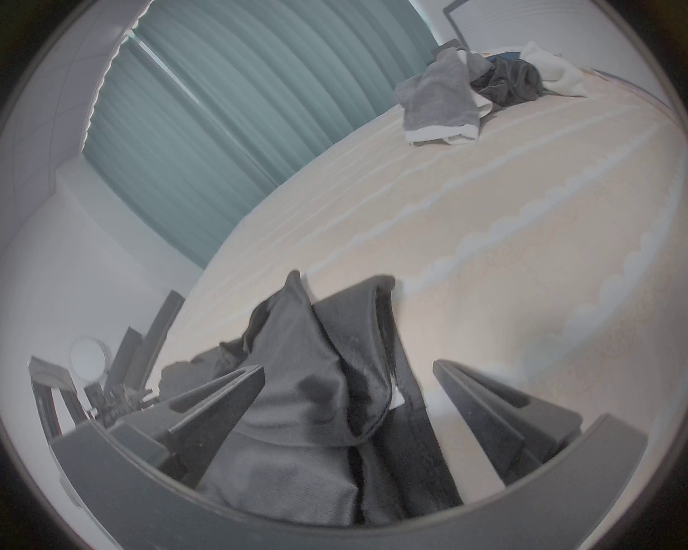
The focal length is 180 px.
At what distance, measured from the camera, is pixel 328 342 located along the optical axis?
129 millimetres

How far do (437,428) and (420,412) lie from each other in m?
0.011

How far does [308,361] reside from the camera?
5.01 inches

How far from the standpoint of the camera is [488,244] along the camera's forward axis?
0.103m

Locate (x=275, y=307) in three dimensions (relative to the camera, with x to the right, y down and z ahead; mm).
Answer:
(-78, 37, 202)

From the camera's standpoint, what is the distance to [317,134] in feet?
3.818

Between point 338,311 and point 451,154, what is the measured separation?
234 mm

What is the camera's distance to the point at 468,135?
0.180 metres

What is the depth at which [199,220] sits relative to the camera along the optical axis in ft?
5.357

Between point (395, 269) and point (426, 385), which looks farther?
point (395, 269)

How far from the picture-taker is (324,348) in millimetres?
124

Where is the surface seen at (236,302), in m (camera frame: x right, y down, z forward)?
(-0.195, 0.049, 0.308)

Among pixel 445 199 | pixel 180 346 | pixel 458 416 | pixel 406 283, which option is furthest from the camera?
pixel 180 346

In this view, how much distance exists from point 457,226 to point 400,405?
128 mm

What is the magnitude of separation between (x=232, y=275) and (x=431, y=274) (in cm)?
46.7

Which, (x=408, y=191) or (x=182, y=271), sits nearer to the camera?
(x=408, y=191)

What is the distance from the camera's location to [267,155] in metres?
1.252

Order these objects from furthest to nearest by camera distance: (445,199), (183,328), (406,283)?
(183,328) → (445,199) → (406,283)

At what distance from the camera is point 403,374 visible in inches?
3.61

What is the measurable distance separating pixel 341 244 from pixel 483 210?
14.5cm

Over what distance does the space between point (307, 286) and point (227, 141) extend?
65.65 inches

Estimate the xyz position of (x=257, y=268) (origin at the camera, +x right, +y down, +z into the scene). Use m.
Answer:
(-0.167, -0.014, 0.340)

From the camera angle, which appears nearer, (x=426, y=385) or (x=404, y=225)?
(x=426, y=385)
